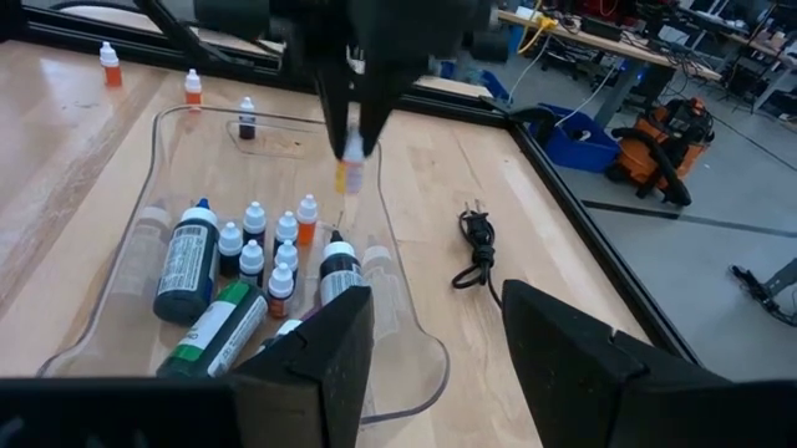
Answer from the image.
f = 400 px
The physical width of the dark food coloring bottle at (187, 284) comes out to 3.5 cm.
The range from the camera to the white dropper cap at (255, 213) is 32.0 cm.
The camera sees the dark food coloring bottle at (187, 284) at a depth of 27.0 cm.
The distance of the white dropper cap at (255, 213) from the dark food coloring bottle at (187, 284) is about 7.6 cm.
